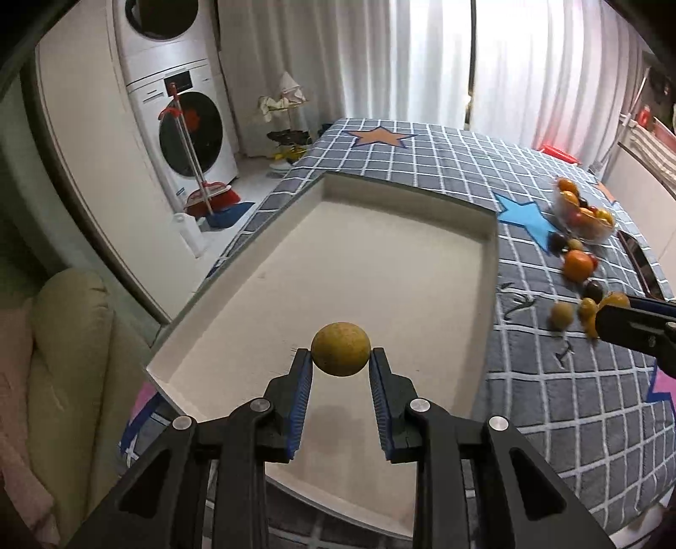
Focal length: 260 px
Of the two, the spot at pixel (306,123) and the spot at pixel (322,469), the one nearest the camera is the spot at pixel (322,469).
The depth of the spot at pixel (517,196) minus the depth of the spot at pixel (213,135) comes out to -0.853m.
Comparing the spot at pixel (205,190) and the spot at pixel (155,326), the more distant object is the spot at pixel (205,190).
